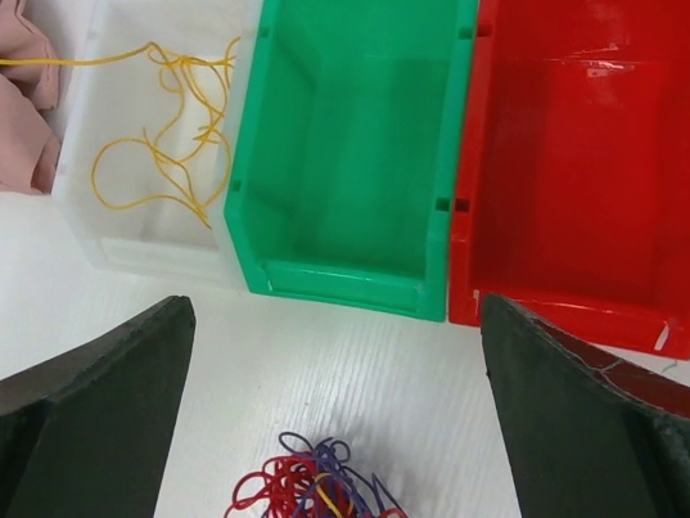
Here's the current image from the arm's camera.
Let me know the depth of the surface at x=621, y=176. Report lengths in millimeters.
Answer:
319
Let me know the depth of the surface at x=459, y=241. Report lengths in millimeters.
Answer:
263
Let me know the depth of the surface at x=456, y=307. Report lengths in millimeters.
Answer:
296
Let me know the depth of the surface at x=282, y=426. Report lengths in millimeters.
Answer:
358
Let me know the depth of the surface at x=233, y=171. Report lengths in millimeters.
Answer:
301
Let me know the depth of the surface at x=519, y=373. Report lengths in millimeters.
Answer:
117
